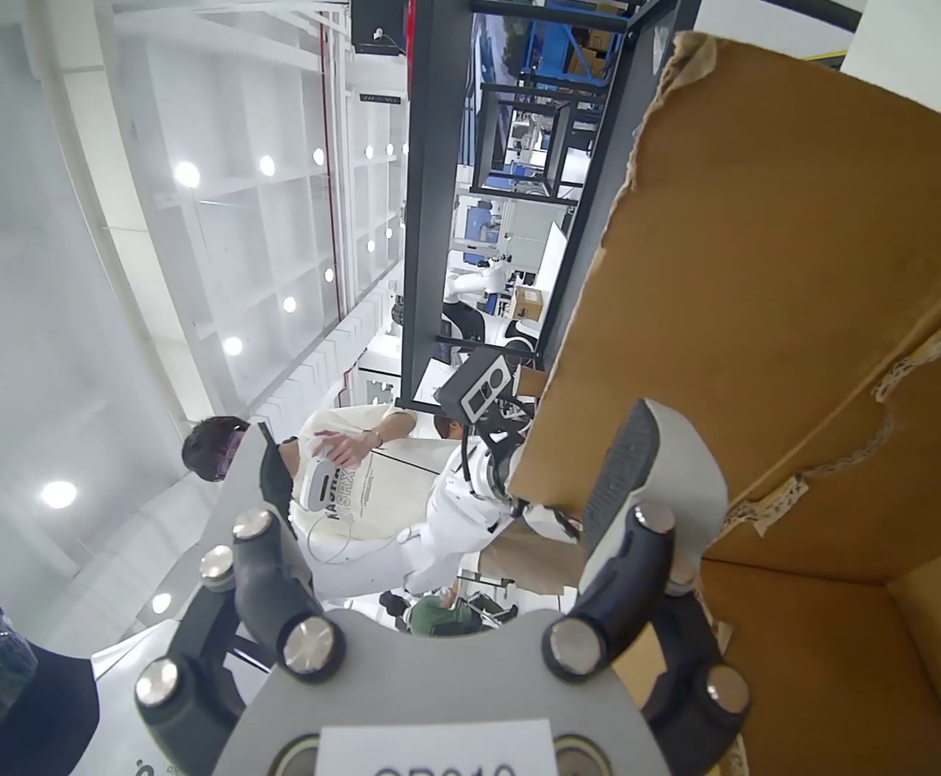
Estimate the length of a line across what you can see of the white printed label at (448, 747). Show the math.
Actual size ~ 3.1 cm
Endpoints: (319, 747), (553, 747)
Size in pixels = 553 - 319 = 234 px
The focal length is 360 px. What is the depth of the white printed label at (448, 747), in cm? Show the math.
Depth = focal length * actual size / size in pixels = 360 * 3.1 / 234 = 4.8 cm
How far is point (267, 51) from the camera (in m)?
3.44
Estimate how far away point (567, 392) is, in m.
0.17
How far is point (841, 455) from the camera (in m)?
0.15
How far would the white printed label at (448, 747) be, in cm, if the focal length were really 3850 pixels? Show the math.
Depth = focal length * actual size / size in pixels = 3850 * 3.1 / 234 = 51.0 cm
